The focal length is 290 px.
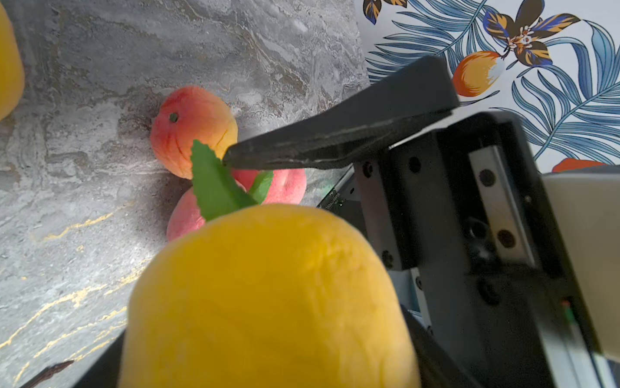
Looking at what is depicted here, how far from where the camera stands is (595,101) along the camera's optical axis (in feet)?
1.67

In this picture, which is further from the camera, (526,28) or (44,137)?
(526,28)

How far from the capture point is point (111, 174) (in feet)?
0.69

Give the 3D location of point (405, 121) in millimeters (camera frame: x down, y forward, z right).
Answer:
(-27, 117, 37)

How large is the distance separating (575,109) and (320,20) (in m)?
0.45

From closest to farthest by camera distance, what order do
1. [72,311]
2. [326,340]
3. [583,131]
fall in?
[326,340] → [72,311] → [583,131]

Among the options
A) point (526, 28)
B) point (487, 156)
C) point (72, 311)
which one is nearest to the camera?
point (487, 156)

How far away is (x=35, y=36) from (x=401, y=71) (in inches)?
9.06

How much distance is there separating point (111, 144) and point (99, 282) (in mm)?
99

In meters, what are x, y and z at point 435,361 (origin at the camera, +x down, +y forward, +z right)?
(0.039, 0.083, 0.031)

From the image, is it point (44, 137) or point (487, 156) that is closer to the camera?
point (487, 156)

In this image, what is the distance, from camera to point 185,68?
256mm

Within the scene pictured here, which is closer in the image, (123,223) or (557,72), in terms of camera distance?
(123,223)

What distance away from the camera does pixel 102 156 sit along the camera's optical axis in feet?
0.67

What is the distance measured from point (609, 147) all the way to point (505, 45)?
225 mm

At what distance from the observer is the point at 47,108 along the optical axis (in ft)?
0.57

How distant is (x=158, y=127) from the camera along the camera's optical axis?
0.21m

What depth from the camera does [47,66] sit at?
0.562ft

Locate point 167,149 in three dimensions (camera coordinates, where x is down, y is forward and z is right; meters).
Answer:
(-0.032, 0.206, -0.108)

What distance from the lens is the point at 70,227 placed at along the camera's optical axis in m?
0.19

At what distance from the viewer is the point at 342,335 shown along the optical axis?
0.07m

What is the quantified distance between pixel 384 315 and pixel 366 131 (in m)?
0.07

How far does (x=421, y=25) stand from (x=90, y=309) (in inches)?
25.63
